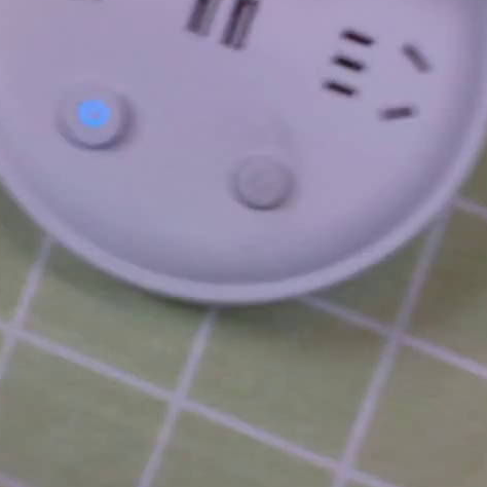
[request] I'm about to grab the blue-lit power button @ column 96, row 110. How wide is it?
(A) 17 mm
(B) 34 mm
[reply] (A) 17 mm
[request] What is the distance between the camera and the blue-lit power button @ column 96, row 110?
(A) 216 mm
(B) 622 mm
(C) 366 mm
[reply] (A) 216 mm
